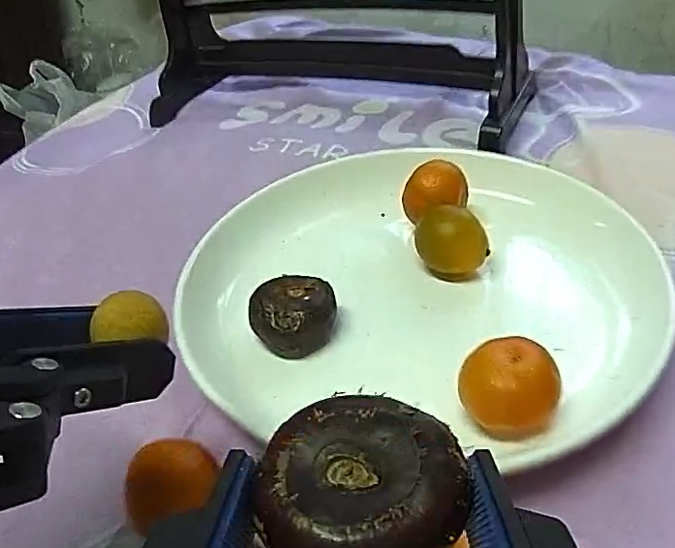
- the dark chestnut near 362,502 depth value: 10.0cm.
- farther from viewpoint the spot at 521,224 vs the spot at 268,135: The spot at 268,135.
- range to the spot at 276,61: 57.0cm.
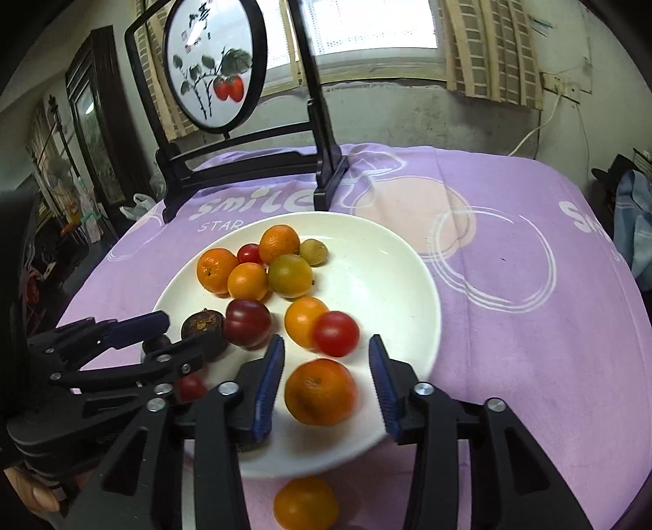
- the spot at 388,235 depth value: 22.3cm.
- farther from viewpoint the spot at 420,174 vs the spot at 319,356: The spot at 420,174.
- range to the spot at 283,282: 20.7cm.
